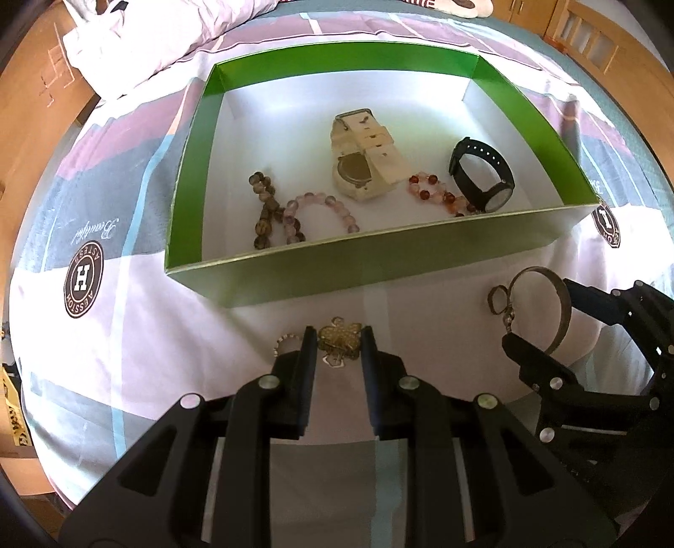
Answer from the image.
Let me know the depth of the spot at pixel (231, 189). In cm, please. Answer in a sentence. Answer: From where the picture was taken, the spot at pixel (231, 189) is about 19.4cm away.
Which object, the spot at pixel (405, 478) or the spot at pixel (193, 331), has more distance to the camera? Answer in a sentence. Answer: Between the spot at pixel (405, 478) and the spot at pixel (193, 331), the more distant from the lens is the spot at pixel (193, 331).
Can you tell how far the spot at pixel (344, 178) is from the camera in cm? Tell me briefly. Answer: The depth of the spot at pixel (344, 178) is 17.9cm.
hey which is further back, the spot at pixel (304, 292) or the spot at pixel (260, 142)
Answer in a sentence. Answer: Of the spot at pixel (304, 292) and the spot at pixel (260, 142), the one sitting further away is the spot at pixel (260, 142).
